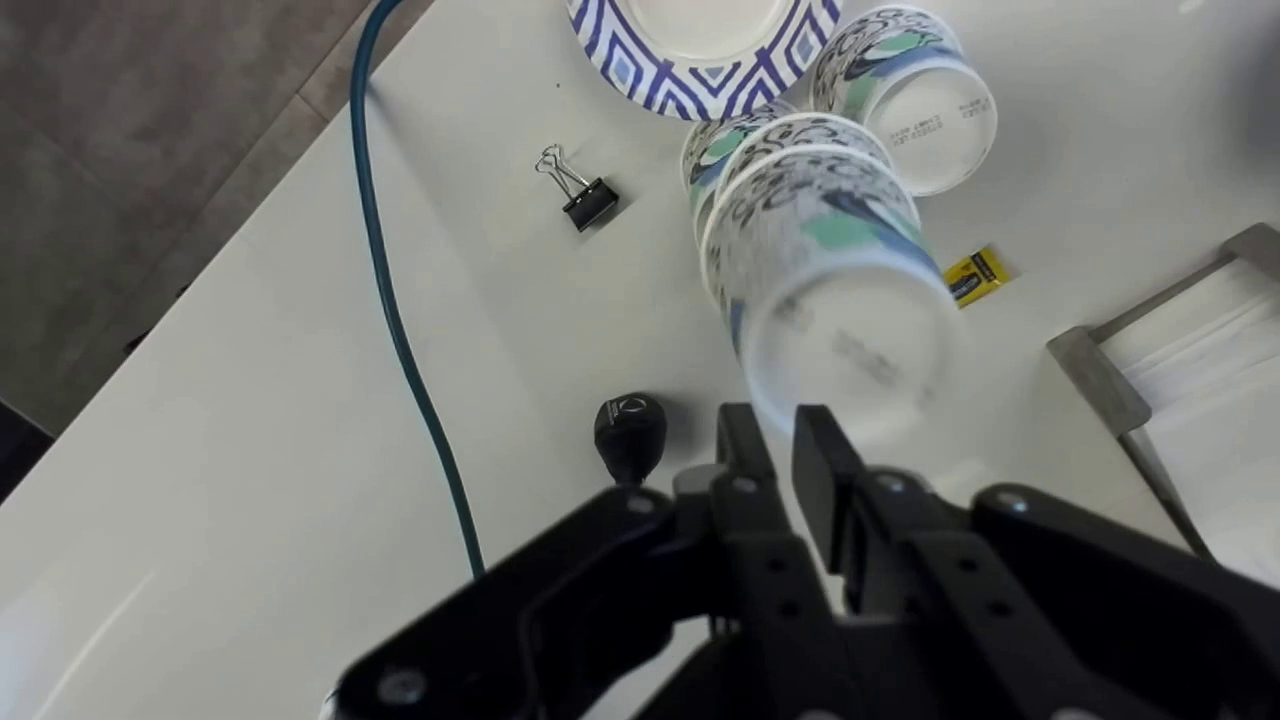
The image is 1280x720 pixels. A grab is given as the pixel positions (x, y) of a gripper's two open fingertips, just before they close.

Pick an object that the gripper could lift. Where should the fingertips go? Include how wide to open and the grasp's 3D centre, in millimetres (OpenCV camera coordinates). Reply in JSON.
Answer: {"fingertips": [[583, 422], [678, 440]], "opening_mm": 73, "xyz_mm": [-11, 50, 555]}

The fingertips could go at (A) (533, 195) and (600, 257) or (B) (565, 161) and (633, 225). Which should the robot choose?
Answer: B

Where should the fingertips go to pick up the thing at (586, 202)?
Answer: [[570, 177], [612, 223]]

